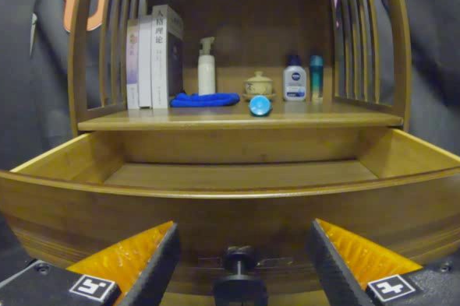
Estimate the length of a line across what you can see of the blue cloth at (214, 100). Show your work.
True size ≈ 15.2 cm
Edges: (171, 100), (238, 100)
Size in the image = 238 - 171 = 67 px
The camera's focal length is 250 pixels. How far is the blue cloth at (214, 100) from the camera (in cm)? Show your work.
Distance from the camera = focal length × true size / size in the image = 250 × 15.2 / 67 = 56.7 cm
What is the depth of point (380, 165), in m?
0.39
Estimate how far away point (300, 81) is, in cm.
64.7
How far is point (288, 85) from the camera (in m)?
0.65
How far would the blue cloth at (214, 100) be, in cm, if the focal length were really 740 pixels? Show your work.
Distance from the camera = focal length × true size / size in the image = 740 × 15.2 / 67 = 167.9 cm
